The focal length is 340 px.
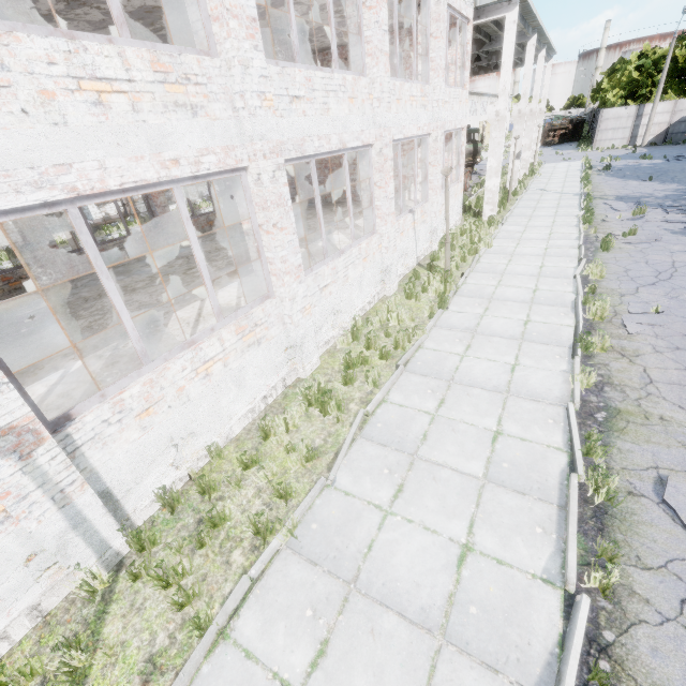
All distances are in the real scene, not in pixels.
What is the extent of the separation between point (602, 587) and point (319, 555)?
300 centimetres

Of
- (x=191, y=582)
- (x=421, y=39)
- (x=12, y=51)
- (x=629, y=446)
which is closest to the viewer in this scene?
(x=12, y=51)

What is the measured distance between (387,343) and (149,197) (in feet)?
40.2

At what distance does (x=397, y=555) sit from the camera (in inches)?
160

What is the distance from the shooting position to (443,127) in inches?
472

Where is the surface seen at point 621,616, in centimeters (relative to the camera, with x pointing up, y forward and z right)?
(-267, 335, 271)

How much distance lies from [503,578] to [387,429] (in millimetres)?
2551

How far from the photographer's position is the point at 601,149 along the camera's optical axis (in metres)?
35.5

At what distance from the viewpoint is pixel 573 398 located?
5789 mm

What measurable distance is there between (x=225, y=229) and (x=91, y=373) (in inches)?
468

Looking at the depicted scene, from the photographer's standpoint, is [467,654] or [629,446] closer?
[467,654]

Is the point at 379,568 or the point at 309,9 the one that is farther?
the point at 309,9

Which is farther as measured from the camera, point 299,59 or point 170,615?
point 299,59

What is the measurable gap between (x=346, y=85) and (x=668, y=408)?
330 inches

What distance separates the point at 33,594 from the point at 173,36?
613 inches

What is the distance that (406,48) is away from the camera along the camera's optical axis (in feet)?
48.0

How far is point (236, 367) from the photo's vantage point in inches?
230

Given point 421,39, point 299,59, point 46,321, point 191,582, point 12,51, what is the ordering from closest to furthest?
point 12,51, point 191,582, point 299,59, point 46,321, point 421,39

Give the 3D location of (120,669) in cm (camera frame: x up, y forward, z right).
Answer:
(-328, 345, -224)

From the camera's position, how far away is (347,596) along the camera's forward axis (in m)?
3.77

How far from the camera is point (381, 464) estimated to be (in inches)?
205

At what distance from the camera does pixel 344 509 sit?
465cm

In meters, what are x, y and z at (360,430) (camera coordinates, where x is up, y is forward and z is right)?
(-1.49, 5.87, 0.30)
